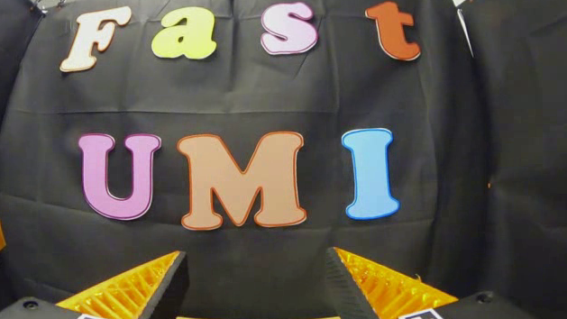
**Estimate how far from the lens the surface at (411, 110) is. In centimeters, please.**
About 97.8 centimeters.

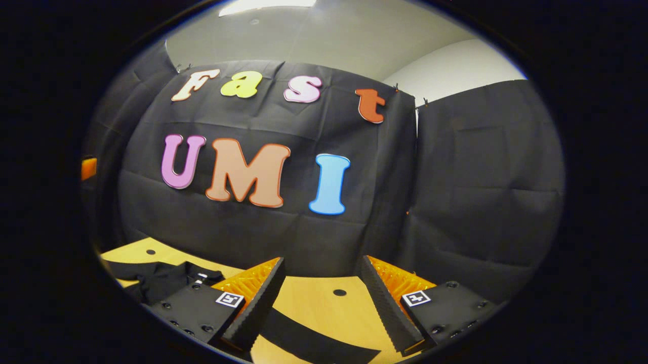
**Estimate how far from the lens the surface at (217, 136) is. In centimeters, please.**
About 66.7 centimeters.

